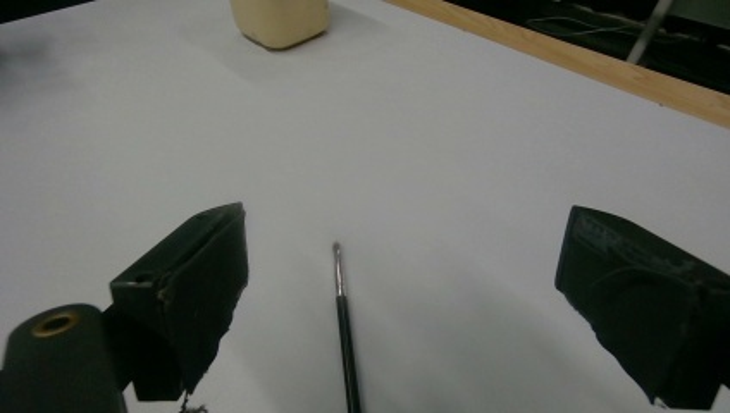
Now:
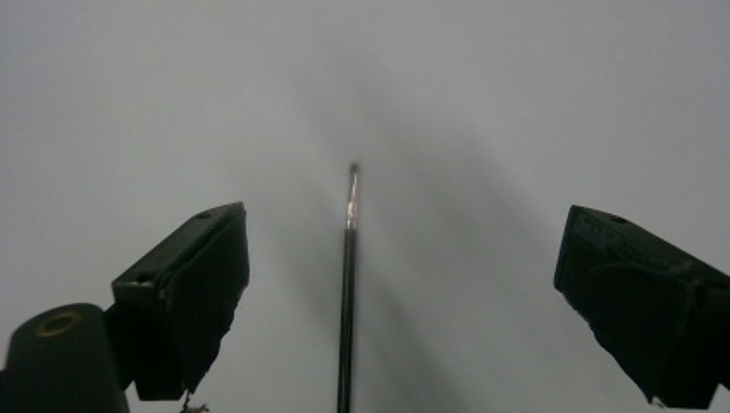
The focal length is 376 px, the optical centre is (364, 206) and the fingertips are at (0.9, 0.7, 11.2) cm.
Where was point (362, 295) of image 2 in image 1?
[359, 346]
